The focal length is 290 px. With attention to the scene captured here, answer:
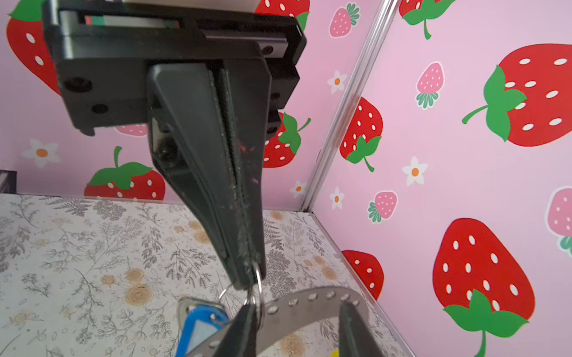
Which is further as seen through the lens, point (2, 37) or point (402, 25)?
point (402, 25)

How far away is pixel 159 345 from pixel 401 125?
633 millimetres

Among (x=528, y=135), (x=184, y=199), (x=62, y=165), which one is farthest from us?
(x=62, y=165)

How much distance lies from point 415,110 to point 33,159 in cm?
84.0

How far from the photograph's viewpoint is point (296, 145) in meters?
0.86

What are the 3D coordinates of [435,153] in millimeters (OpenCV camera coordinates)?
(326, -53, 611)

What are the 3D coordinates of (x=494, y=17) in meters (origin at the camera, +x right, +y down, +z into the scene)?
(0.409, -0.295, 0.528)

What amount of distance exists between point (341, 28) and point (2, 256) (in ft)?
2.63

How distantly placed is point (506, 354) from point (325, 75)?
66.7cm

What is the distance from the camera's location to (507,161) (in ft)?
1.62

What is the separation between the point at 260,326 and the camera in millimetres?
102

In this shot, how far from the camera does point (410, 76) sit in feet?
2.24

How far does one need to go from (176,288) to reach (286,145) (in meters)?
0.46

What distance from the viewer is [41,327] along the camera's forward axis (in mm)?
409

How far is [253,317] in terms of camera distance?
9.2 cm

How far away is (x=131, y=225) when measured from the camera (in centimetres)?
61.6

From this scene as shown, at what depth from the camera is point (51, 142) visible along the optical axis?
62.3 cm

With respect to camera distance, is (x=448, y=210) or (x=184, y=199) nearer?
(x=184, y=199)

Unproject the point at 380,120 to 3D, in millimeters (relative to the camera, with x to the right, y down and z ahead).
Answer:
(252, -146, 750)

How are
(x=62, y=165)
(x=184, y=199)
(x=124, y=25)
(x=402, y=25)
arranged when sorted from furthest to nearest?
(x=402, y=25)
(x=62, y=165)
(x=184, y=199)
(x=124, y=25)

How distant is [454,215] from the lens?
22.35 inches

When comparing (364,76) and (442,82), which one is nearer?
(442,82)

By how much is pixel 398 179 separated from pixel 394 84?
232 millimetres
